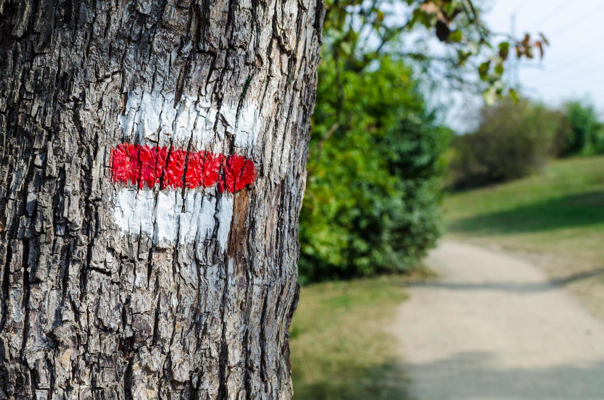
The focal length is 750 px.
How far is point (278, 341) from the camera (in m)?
0.61
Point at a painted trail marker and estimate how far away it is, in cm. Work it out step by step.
Location: (177, 172)
Opposite edges: (152, 237), (208, 101)
Size in pixels = sqrt((208 - 152)^2 + (237 - 101)^2) = 147 px
Real size: about 10.6 cm
Distance from the camera = focal length * real size / size in pixels = 750 * 10.6 / 147 = 54.1 cm
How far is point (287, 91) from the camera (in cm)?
58.9
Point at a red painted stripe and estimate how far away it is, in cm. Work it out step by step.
Location: (174, 168)
Opposite edges: (111, 162), (256, 174)
Size in pixels = sqrt((256 - 111)^2 + (174 - 162)^2) = 145 px
Real size: about 10.5 cm
Distance from the camera = focal length * real size / size in pixels = 750 * 10.5 / 145 = 54.3 cm
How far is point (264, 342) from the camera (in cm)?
59.5
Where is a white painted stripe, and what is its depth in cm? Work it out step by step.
Location: (188, 121)
Opposite edges: (119, 116), (259, 127)
Size in pixels = sqrt((259 - 119)^2 + (127 - 116)^2) = 140 px
Real size: about 10.1 cm
Distance from the camera = focal length * real size / size in pixels = 750 * 10.1 / 140 = 54.1 cm
